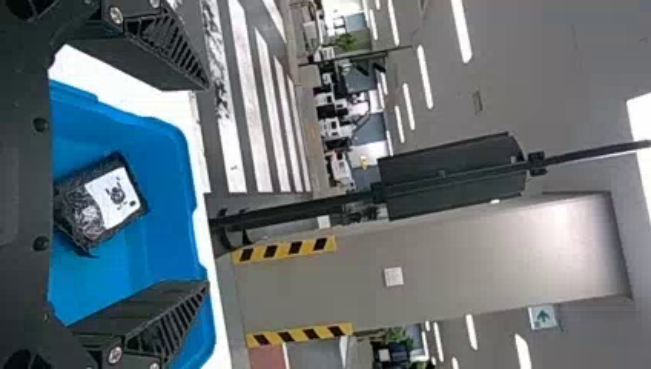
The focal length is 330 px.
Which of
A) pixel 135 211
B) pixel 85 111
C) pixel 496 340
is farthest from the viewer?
pixel 496 340

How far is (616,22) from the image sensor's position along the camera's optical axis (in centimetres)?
201.1

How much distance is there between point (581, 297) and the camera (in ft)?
7.366

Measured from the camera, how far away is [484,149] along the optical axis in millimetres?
1706

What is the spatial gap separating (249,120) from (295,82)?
3.588 meters

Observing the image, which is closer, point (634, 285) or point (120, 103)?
point (120, 103)

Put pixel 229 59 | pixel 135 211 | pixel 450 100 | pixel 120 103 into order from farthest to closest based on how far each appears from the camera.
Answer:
pixel 450 100, pixel 229 59, pixel 120 103, pixel 135 211

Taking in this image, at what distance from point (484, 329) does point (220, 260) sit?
463.9cm

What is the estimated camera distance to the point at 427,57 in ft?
20.989

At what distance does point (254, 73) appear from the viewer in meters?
3.942

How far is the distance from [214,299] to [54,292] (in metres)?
0.335

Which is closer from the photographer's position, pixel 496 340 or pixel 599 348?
pixel 599 348

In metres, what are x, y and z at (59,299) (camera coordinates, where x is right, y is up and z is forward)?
(-0.275, -0.117, 0.334)

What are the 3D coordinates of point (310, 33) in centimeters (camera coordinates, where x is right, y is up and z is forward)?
(-51.9, 393.9, 873.5)

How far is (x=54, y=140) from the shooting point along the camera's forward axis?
359mm

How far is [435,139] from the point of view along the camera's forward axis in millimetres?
6790

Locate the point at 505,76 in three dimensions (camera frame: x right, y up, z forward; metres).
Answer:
(1.851, 1.130, 3.502)

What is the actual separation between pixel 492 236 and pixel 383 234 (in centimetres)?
75.6

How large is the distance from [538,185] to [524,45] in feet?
4.305

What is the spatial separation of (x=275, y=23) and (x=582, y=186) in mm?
5209

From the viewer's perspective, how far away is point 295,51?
22.656ft

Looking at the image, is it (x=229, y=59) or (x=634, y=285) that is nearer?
(x=634, y=285)

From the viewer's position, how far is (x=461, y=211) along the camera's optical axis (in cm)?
256.6
